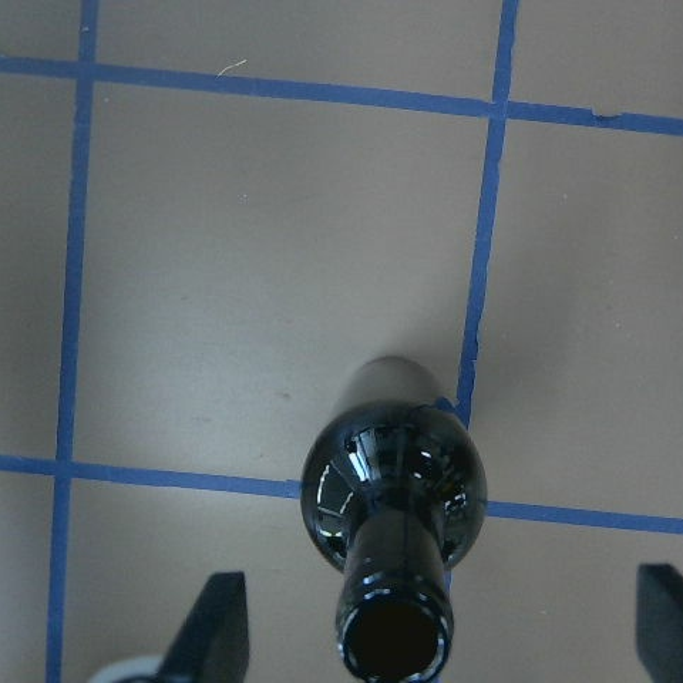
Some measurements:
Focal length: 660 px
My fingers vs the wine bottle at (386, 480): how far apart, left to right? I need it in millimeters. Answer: left by 13 millimeters
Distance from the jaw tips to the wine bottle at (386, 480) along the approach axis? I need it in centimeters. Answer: 7.0 centimeters
